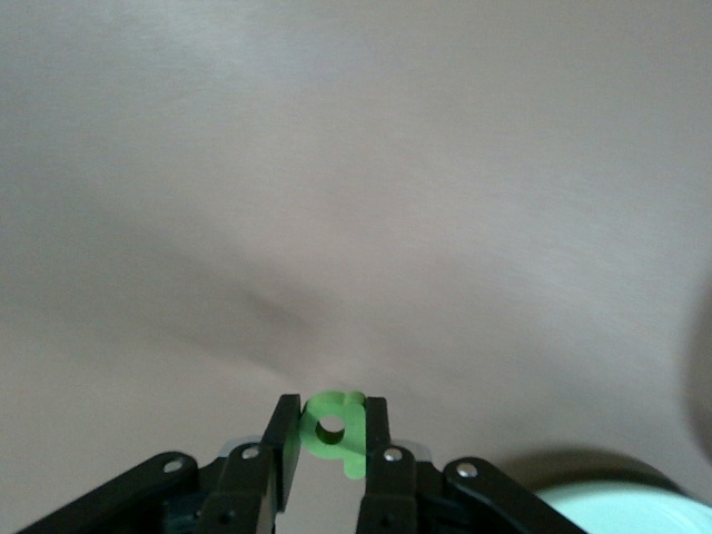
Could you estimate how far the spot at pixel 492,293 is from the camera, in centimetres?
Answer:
19.5 cm
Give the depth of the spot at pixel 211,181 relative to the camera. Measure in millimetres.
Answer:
180 mm
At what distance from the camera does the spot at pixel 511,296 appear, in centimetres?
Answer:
19.6 cm
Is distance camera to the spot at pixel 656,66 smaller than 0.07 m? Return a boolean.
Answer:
false
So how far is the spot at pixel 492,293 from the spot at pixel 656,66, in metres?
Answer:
0.114 m
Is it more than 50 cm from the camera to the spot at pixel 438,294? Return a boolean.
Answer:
false
